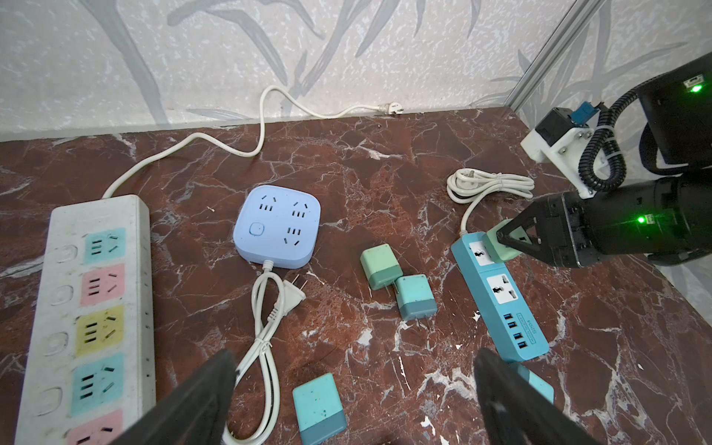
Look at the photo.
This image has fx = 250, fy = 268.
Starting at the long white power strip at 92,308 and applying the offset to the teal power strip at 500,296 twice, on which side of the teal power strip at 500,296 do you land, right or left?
Right.
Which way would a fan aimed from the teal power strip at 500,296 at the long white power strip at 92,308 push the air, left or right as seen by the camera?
Left.
